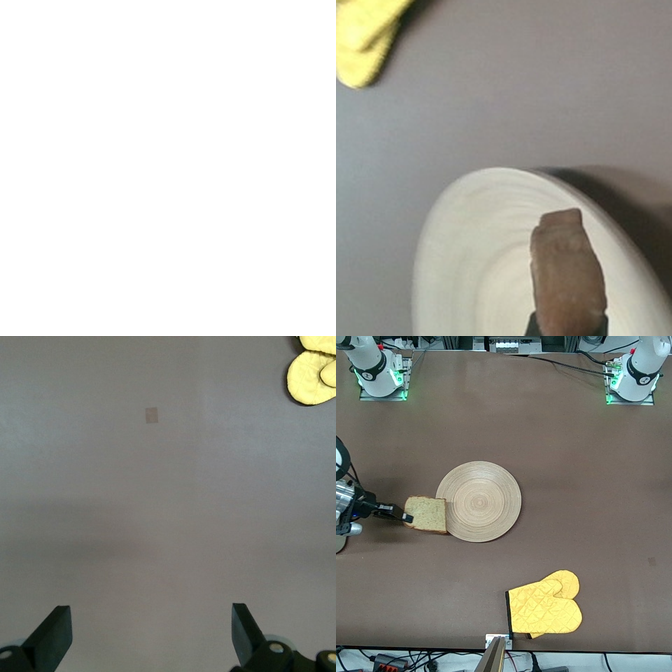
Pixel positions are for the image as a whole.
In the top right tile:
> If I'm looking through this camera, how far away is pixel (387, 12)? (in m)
0.533 m
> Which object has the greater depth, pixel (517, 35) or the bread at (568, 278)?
pixel (517, 35)
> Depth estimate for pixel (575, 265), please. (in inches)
6.5 in
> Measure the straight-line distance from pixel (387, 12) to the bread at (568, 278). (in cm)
42.7 cm
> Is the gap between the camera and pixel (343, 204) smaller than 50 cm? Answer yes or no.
no
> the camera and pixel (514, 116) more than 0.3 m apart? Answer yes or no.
yes
